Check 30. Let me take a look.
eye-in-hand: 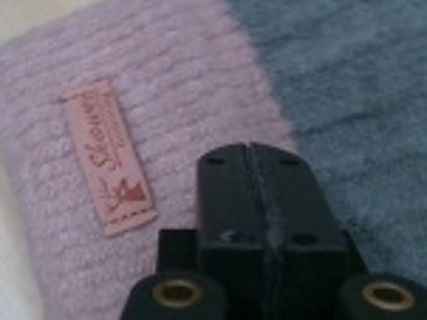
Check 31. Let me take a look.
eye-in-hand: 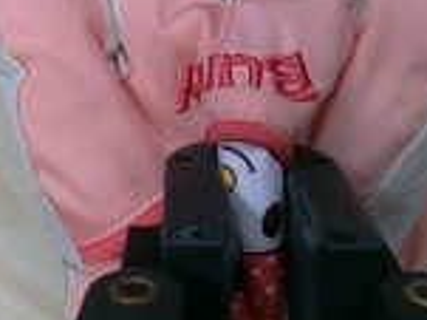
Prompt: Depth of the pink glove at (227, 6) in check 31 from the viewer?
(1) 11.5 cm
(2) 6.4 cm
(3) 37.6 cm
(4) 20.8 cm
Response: (1) 11.5 cm

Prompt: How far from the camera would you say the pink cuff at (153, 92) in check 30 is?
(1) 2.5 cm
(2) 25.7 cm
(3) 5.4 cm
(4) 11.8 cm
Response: (4) 11.8 cm

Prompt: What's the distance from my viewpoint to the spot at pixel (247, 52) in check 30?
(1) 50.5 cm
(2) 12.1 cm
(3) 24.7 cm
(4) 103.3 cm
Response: (2) 12.1 cm

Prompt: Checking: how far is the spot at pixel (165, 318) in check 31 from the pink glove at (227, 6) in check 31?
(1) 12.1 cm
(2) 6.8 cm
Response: (2) 6.8 cm

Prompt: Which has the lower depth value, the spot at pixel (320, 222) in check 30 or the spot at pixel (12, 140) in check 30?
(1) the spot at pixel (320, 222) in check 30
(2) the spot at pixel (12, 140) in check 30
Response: (1) the spot at pixel (320, 222) in check 30

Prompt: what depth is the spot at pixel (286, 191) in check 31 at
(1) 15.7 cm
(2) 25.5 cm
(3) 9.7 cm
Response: (3) 9.7 cm

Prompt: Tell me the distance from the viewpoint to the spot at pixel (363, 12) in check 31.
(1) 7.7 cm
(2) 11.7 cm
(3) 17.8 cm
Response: (2) 11.7 cm

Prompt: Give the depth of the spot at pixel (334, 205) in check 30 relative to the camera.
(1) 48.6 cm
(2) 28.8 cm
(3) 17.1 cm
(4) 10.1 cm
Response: (4) 10.1 cm

